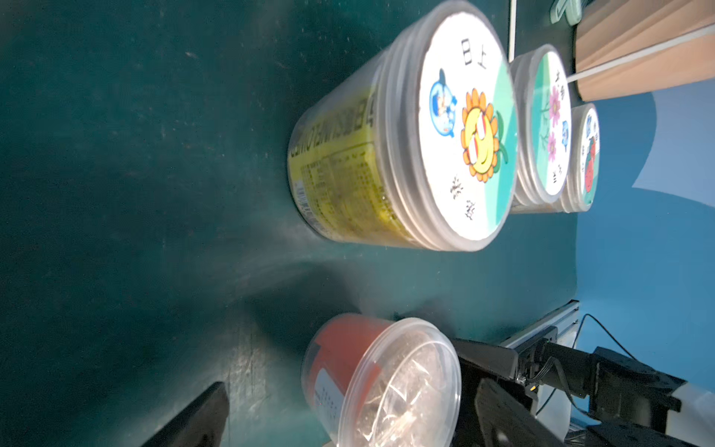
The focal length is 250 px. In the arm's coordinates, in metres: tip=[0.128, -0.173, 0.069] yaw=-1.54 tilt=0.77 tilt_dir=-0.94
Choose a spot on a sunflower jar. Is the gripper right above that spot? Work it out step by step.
Sunflower jar: pixel (403, 162)
Where the gripper would land: (289, 331)
Gap right in the picture ≈ 0.001 m
Gap up in the picture ≈ 0.073 m
Picture right, in the arm's axes = (cos(yaw), sin(yaw)) = (cos(-1.54), sin(-1.54)) = (0.031, -1.000)
Picture up, in the arm's axes = (-sin(yaw), cos(yaw)) = (1.000, 0.031)
Move = gap right · picture right + gap up · picture up = 0.001 · (0.031, -1.000) + 0.073 · (1.000, 0.031) = (0.073, 0.001) m
Target = tip + move = (0.128, -0.173) + (0.073, 0.001) = (0.201, -0.172) m
Length of the move = √(0.073² + 0.001²) = 0.073 m
Lined up (within 0.02 m)? 0.073 ≥ 0.02, so no
